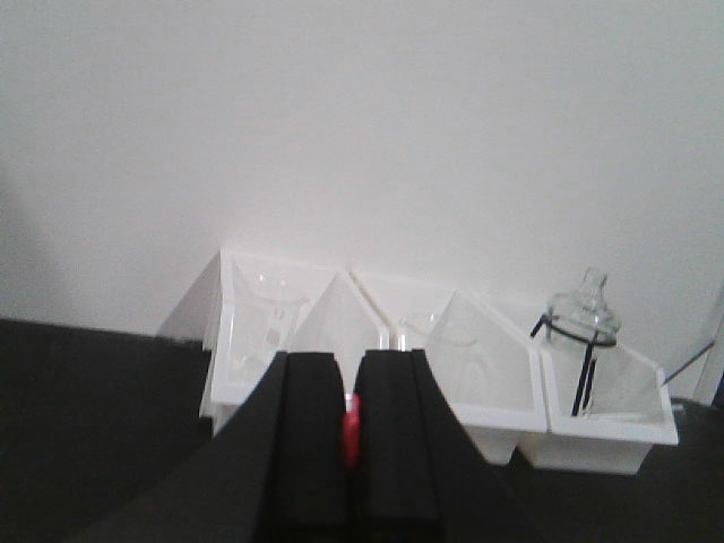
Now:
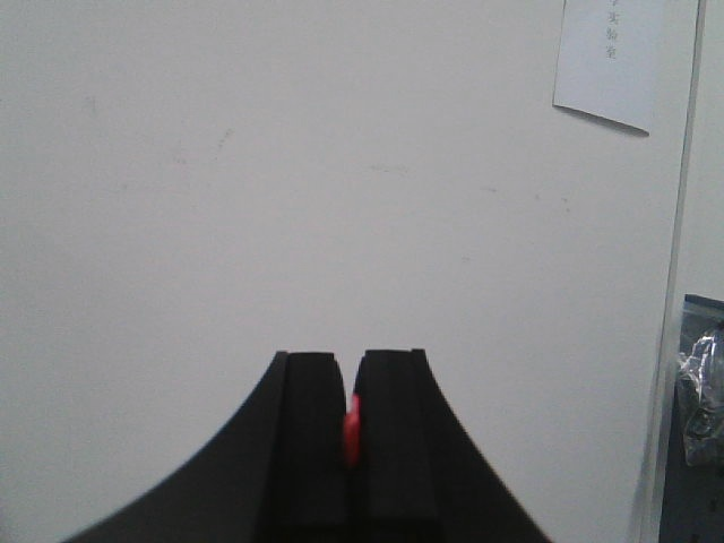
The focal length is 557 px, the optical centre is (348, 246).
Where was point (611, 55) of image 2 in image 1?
out of view
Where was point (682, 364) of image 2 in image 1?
out of view
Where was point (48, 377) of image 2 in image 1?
[68, 75]
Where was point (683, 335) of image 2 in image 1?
out of view
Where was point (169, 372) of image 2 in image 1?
[212, 85]
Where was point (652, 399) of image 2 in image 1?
out of view
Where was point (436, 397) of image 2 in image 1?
on the gripper
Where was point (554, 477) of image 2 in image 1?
[643, 249]
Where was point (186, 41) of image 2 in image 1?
out of view
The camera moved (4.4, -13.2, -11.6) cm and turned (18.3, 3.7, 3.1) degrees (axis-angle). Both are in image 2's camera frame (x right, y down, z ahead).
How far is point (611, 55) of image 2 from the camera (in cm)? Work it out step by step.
In image 1: out of view, so can't triangulate
Depth by eye ≈ 96.9 cm
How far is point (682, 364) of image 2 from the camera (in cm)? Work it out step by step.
In image 1: out of view, so can't triangulate
Depth by eye ≈ 94.7 cm
